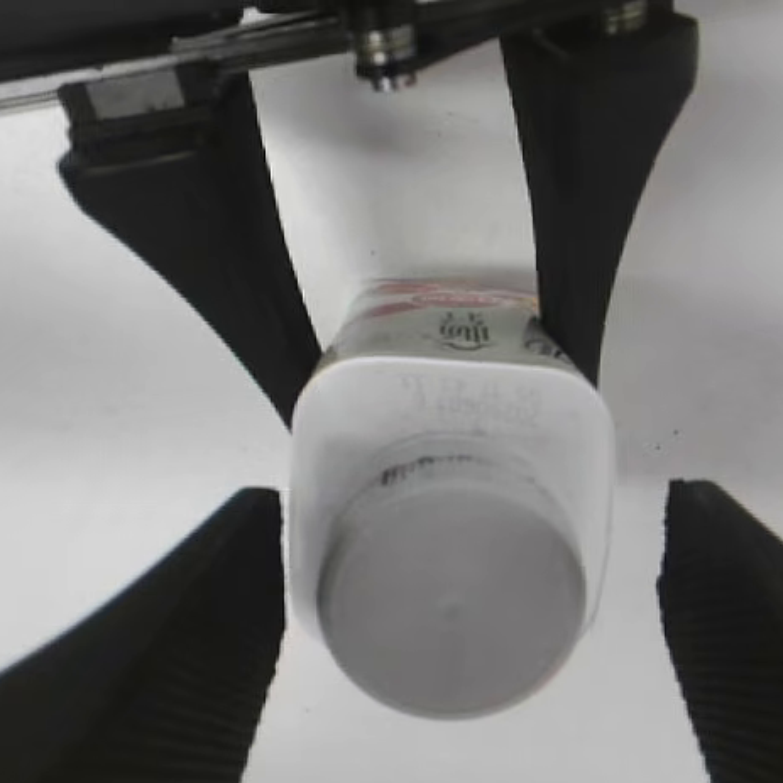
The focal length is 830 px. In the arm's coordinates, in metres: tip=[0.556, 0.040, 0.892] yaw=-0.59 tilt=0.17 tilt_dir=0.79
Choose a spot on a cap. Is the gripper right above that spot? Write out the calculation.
Cap: at (448, 609)
Where the gripper would land: (478, 549)
Error right in the picture ≈ -0.005 m
Error up in the picture ≈ -0.005 m
Picture right, in the arm's axes = (cos(yaw), sin(yaw)) = (cos(-0.59), sin(-0.59)) = (0.831, -0.556)
Picture up, in the arm's axes = (-sin(yaw), cos(yaw)) = (0.556, 0.831)
Move = error right · picture right + error up · picture up = -0.005 · (0.831, -0.556) + (-0.005) · (0.556, 0.831) = (-0.007, -0.001) m
Goal = tip + move = (0.556, 0.040) + (-0.007, -0.001) = (0.549, 0.039) m
Distance to move = √((-0.007)² + (-0.001)²) = 0.007 m
Lined up (within 0.02 m)? 0.007 < 0.02, so yes
